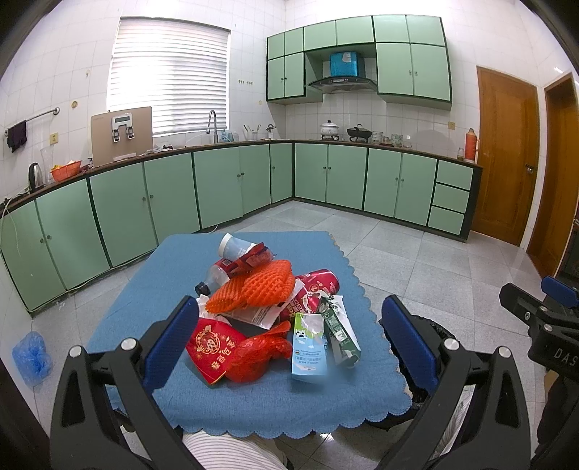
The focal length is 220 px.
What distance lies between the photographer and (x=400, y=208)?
6.751 feet

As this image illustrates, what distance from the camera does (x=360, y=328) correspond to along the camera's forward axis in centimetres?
34.6

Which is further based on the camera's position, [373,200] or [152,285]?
[373,200]

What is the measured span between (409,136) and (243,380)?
2771mm

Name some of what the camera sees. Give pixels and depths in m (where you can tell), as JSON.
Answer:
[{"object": "orange foam net", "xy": [257, 286]}, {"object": "green carton", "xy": [338, 333], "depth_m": 0.311}, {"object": "red packet", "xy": [214, 344], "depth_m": 0.289}, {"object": "red can", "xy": [318, 286], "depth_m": 0.406}, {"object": "striped sleeve", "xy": [224, 452]}, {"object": "blue bag", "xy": [31, 354]}]

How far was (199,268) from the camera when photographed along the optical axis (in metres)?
0.520

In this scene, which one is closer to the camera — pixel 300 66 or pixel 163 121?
pixel 163 121

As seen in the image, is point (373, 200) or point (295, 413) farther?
point (373, 200)

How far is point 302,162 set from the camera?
101.18 inches

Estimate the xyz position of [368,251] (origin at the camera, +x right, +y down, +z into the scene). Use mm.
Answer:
(584, 114, 1631)

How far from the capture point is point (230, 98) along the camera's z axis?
221.1 cm

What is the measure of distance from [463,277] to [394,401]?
1.504 metres

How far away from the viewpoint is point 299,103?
2.843 meters

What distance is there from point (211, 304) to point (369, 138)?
8.180ft

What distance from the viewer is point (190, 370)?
10.56 inches

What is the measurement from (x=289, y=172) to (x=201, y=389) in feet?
8.554

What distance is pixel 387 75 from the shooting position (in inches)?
66.08

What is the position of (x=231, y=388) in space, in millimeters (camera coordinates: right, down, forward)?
(-86, 213, 252)
